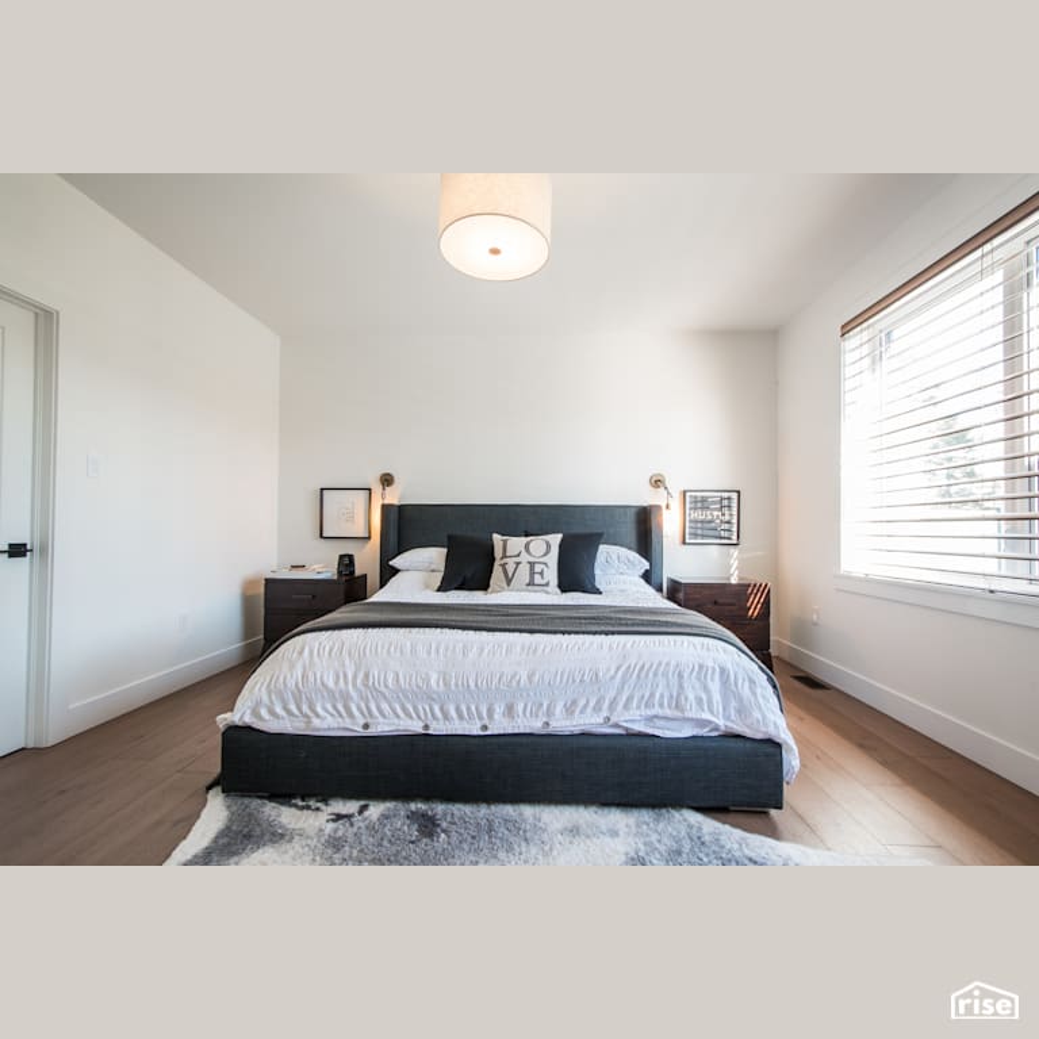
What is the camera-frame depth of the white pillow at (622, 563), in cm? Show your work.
Edge pixels: (596, 560), (649, 566)
Physical span across the line of sight: about 38.6 cm
Span in pixels = sqrt((649 - 596)^2 + (566 - 560)^2) = 53 px
Focal length: about 460 px
Depth = focal length * physical span / span in pixels = 460 * 38.6 / 53 = 335.0 cm
